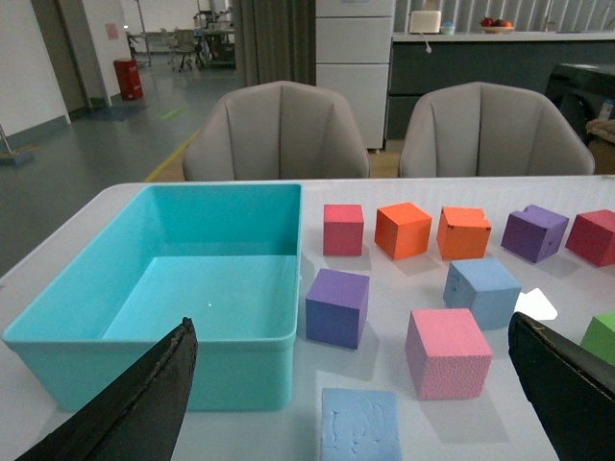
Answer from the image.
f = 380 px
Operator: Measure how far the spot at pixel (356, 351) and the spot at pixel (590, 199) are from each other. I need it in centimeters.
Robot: approx 64.7cm
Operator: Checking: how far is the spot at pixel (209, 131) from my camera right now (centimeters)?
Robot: The depth is 95.9cm.
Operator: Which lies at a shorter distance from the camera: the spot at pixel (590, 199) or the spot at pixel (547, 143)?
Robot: The spot at pixel (590, 199) sits closer.
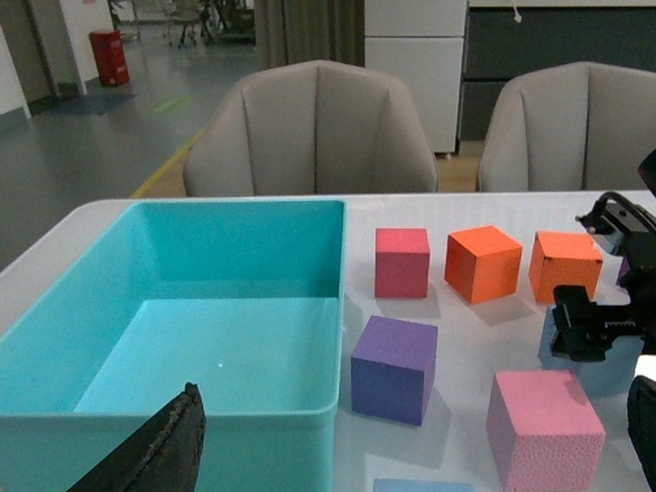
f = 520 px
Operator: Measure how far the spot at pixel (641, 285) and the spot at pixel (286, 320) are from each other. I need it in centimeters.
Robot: approx 33.2cm
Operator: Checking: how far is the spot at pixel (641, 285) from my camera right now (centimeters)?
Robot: The depth is 36.4cm.
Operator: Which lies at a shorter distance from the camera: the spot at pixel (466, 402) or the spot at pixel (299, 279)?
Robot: The spot at pixel (466, 402) sits closer.
